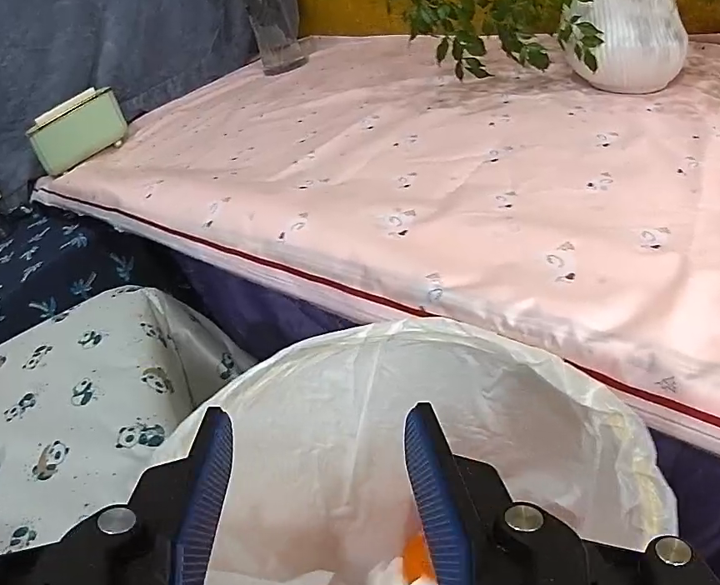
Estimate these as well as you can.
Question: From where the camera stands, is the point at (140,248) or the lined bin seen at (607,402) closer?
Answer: Closer: the lined bin seen at (607,402)

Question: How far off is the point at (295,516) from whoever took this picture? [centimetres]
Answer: It's roughly 34.2 centimeters from the lens.

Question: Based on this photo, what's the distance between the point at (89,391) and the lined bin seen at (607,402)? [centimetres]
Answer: It comes to 36.1 centimeters.

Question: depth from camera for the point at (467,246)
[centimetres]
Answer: Estimated at 33.1 centimeters.

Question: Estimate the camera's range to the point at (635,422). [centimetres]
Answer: About 21.0 centimeters from the camera.

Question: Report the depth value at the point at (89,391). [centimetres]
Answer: Somewhere near 36.4 centimeters.

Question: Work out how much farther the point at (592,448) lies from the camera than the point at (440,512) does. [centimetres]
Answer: About 14.6 centimeters.

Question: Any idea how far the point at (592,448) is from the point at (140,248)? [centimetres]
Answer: 78.3 centimeters

